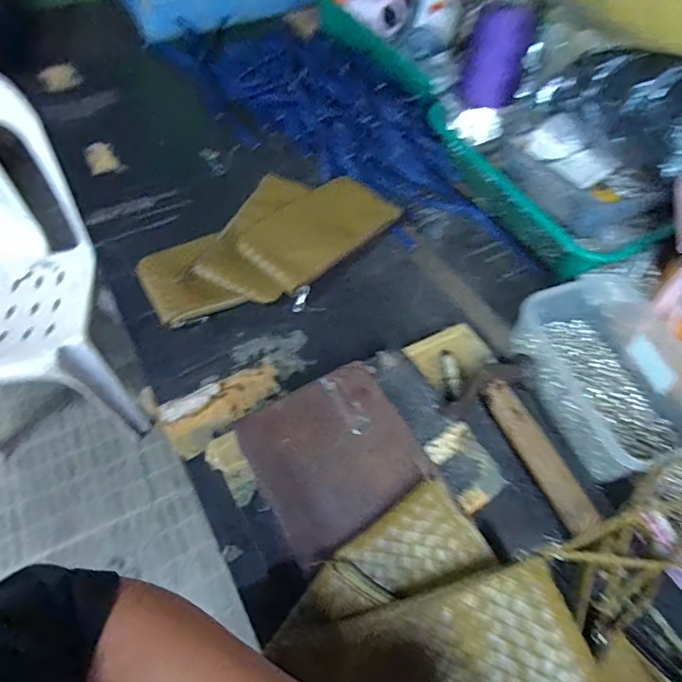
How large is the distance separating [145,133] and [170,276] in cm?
29.3

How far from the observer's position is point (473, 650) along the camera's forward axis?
1.025ft

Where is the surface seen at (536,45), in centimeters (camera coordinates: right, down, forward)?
(25.0, -37.8, 60.2)

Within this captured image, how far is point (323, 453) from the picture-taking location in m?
0.408

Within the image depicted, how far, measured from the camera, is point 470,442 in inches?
16.95

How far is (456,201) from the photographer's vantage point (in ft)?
2.199

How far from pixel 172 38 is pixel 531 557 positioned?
1076 mm

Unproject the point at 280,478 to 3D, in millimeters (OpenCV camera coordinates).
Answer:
(-52, 118, 402)

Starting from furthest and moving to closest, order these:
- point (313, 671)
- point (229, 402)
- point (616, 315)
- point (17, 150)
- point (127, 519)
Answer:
point (127, 519) > point (17, 150) > point (616, 315) > point (229, 402) > point (313, 671)

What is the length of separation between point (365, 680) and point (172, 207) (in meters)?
0.599

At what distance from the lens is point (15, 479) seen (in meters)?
1.245

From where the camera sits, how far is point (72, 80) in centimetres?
79.2

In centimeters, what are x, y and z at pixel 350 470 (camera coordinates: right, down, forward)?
(0.8, 10.9, 39.8)

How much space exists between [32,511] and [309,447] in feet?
3.852

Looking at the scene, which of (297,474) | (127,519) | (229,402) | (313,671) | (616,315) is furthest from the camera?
(127,519)

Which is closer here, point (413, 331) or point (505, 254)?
point (413, 331)

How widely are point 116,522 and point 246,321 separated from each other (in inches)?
36.92

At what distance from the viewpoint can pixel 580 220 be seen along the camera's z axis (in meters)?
0.567

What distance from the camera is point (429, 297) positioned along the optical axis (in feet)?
1.919

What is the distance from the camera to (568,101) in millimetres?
572

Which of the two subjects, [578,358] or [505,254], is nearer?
[578,358]

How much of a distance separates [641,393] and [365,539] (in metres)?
0.357

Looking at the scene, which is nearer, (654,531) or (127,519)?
(654,531)
